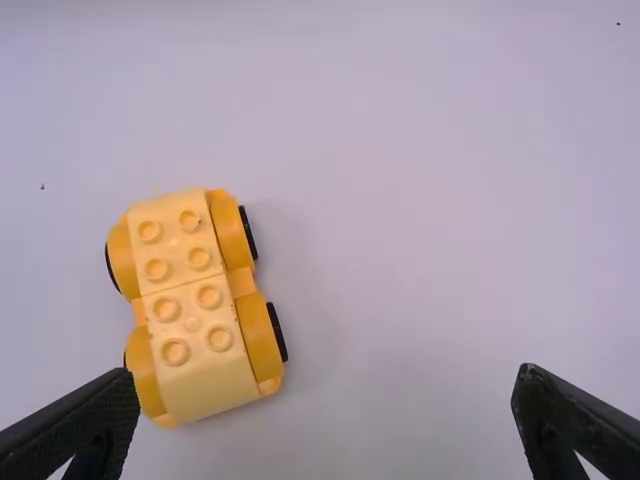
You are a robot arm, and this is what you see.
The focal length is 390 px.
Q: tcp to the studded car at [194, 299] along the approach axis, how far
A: 0.052 m
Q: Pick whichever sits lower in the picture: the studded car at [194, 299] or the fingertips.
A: the fingertips
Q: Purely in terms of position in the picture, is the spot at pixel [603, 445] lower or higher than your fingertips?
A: lower
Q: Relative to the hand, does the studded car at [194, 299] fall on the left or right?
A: left
